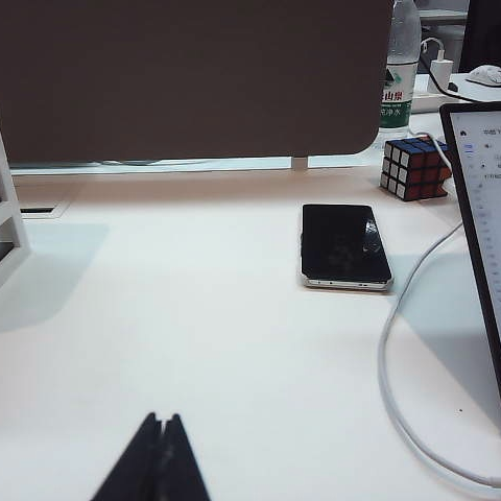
the laptop near (497, 260) L/R: Right
the black phone near (344, 244) horizontal offset from tool tip: Right by 0.131 m
viewer distance to the black phone near (344, 244): 0.453 m
